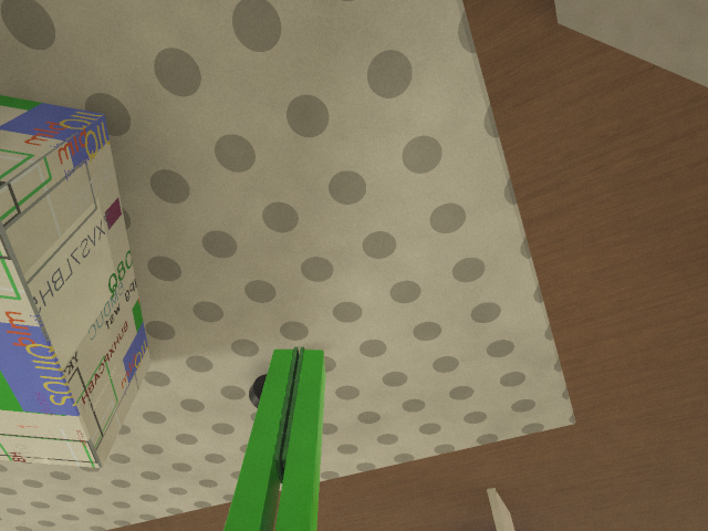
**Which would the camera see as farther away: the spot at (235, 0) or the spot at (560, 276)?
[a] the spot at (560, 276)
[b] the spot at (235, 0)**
a

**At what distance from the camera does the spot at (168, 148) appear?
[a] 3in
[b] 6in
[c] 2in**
b

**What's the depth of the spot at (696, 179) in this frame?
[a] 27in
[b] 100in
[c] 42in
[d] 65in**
c

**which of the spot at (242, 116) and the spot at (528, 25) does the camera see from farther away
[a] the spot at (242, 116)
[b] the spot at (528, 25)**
b

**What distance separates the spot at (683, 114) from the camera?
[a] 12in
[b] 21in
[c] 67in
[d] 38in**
d

